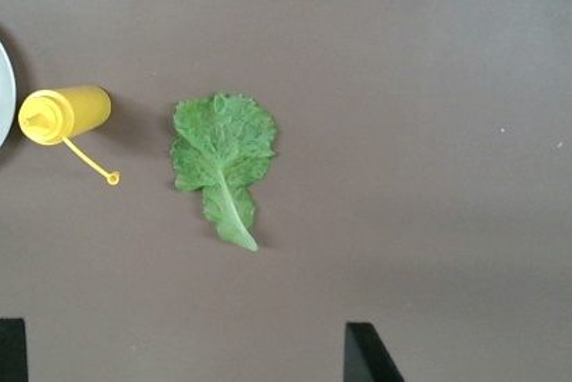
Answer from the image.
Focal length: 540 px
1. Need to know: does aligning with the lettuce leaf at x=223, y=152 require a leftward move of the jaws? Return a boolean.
False
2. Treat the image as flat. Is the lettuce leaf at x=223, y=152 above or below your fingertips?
Above
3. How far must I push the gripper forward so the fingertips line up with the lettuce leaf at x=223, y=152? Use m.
0.426m
